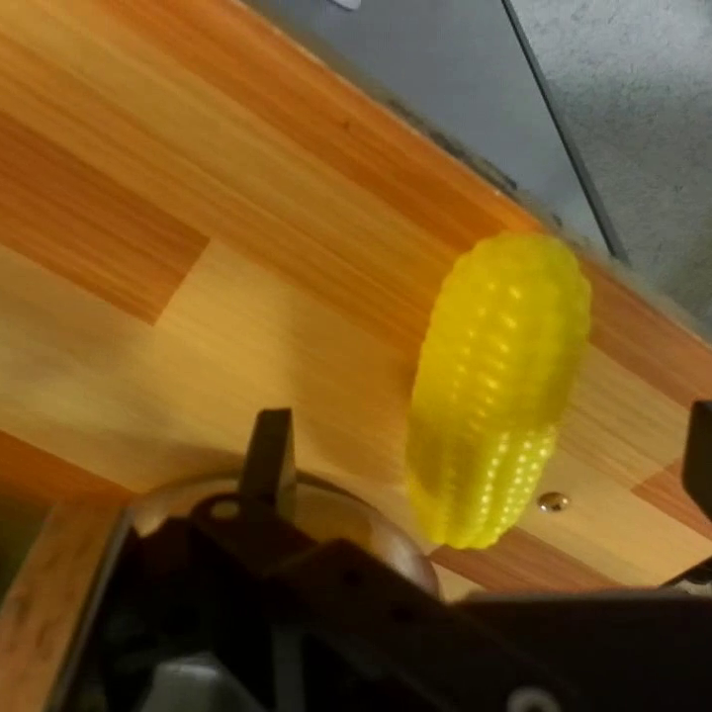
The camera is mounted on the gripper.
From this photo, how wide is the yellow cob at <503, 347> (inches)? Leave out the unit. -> 1.3
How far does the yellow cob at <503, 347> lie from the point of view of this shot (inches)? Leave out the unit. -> 5.6
